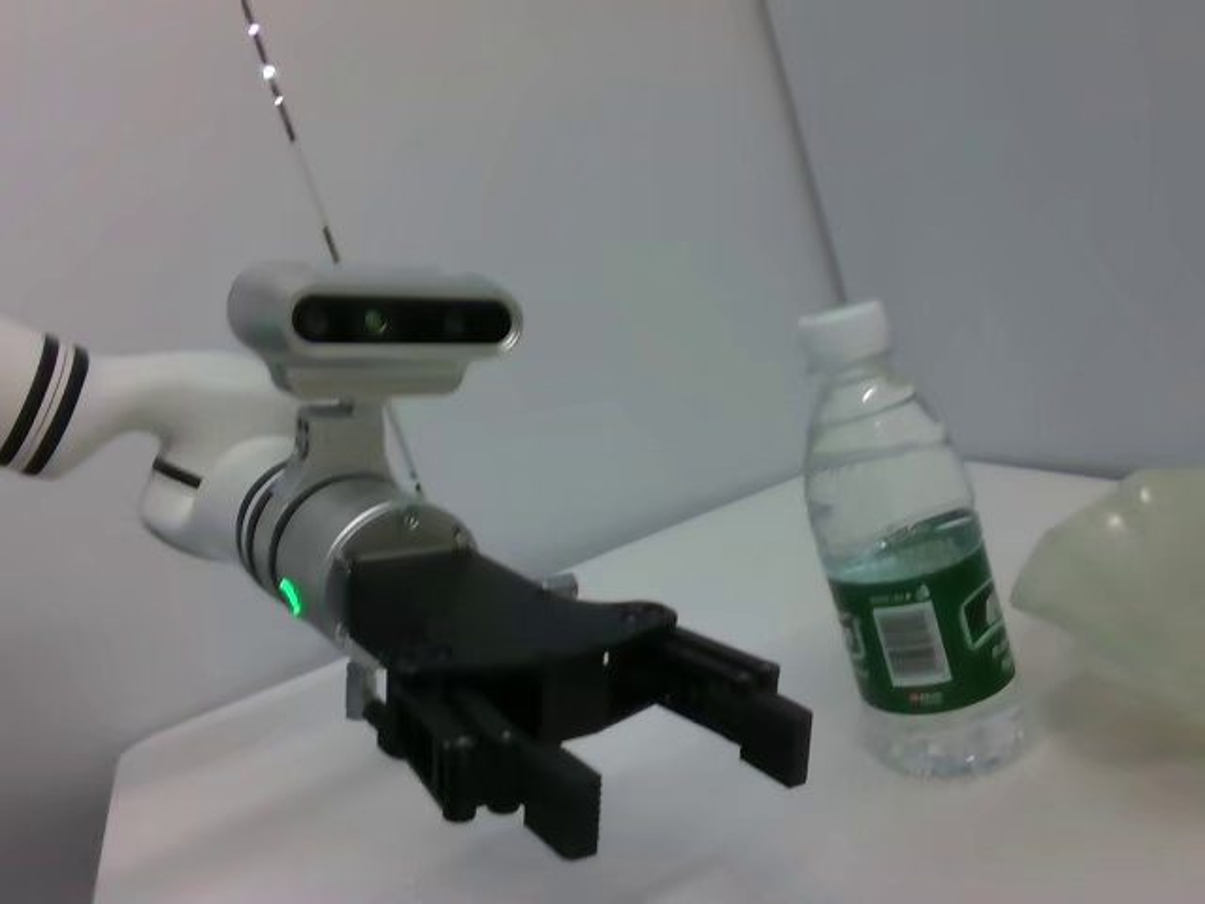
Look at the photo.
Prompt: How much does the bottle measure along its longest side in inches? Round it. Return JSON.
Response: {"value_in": 7}

